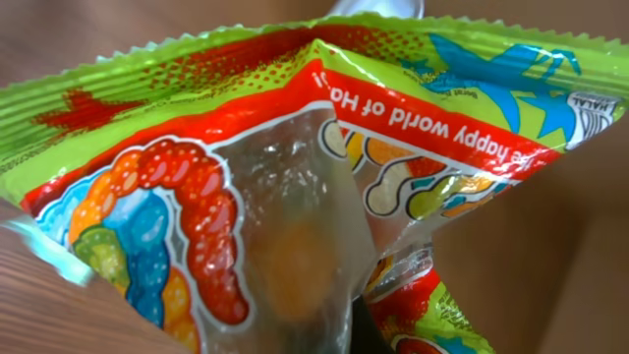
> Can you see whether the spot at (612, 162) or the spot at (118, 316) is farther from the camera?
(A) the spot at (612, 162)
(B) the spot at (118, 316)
(A) the spot at (612, 162)
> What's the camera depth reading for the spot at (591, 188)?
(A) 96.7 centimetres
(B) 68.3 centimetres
(B) 68.3 centimetres
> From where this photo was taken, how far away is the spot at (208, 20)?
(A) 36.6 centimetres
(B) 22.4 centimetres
(A) 36.6 centimetres
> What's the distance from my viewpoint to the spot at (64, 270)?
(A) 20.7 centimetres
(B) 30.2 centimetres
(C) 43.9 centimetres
(B) 30.2 centimetres
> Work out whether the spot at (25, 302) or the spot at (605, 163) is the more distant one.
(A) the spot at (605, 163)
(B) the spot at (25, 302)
(A) the spot at (605, 163)
